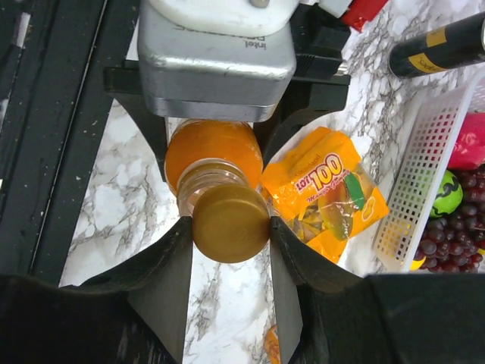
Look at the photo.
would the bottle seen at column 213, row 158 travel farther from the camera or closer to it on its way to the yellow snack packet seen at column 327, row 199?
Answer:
Farther.
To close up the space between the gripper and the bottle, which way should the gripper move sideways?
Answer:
Left.
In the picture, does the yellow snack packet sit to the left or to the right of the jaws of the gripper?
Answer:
Right.
